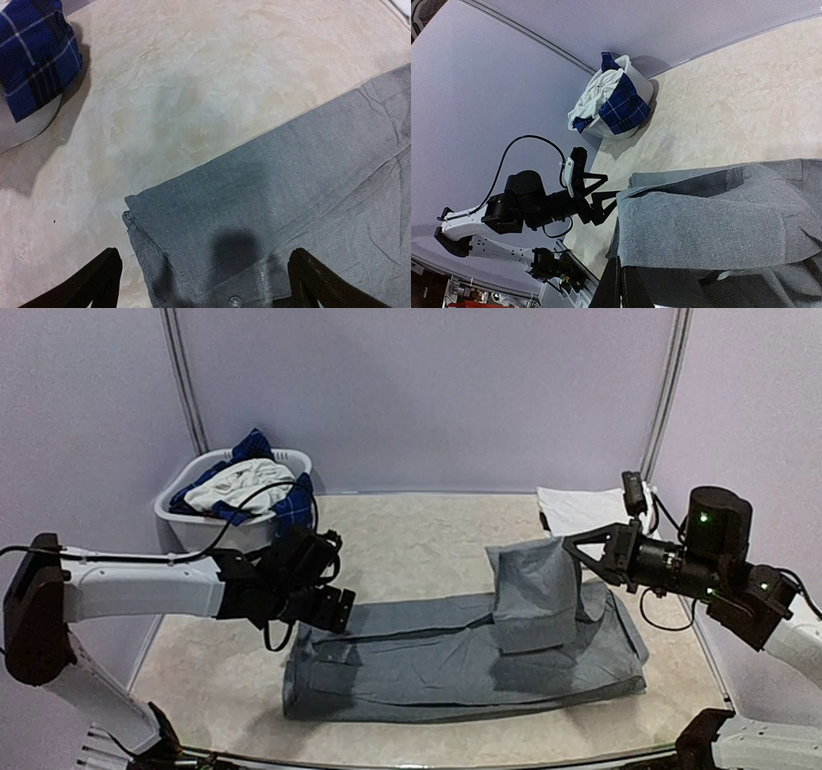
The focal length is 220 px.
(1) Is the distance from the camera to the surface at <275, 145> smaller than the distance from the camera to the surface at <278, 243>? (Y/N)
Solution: N
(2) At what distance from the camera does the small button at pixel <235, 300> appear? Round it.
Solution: Estimated at 16 centimeters.
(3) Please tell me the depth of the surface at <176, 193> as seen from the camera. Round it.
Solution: Depth: 19 centimeters.
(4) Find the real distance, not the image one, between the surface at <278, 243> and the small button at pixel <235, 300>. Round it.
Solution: Around 6 centimeters.
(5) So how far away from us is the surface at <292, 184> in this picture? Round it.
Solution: The depth is 19 centimeters.
